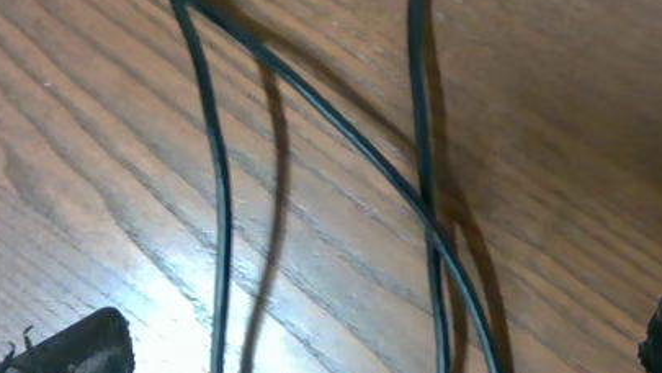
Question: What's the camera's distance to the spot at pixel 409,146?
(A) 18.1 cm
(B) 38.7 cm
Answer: (A)

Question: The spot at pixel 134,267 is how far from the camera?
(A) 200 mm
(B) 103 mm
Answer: (A)

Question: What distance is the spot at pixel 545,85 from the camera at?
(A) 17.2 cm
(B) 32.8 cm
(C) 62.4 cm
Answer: (A)

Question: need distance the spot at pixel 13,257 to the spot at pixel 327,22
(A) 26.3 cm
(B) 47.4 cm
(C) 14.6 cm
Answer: (C)

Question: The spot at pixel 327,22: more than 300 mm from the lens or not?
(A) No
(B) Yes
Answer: (A)

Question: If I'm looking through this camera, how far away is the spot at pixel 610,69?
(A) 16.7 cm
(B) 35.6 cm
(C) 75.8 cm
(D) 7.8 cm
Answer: (A)

